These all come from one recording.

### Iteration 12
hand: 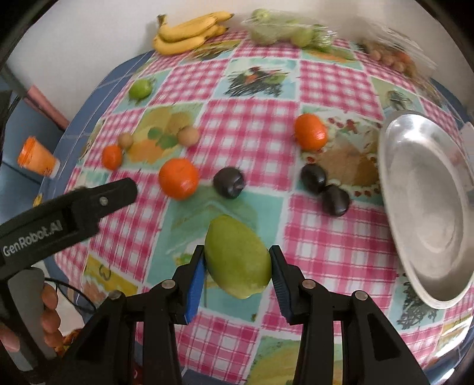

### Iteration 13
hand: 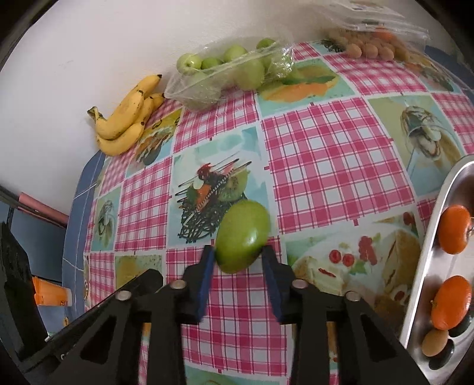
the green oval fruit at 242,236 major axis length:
0.054 meters
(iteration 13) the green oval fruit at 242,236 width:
0.033 meters
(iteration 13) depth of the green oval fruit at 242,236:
0.114 meters
